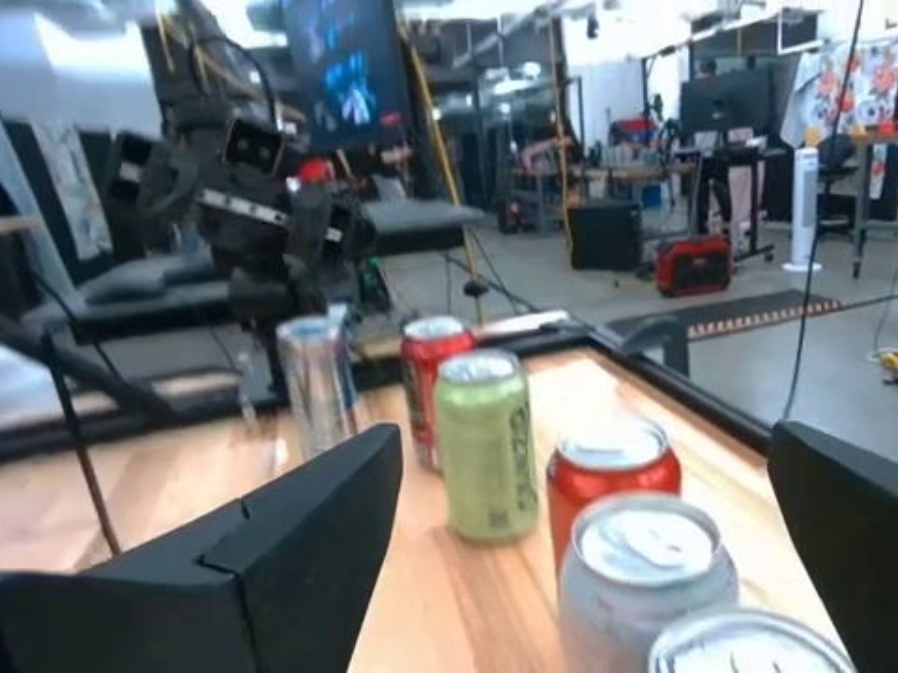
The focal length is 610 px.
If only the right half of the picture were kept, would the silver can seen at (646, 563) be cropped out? no
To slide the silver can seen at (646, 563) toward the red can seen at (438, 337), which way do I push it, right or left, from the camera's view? left
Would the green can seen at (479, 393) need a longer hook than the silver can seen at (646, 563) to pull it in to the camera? yes
